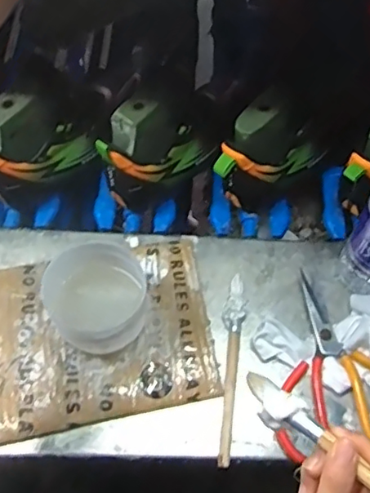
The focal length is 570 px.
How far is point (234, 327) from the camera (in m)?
0.555
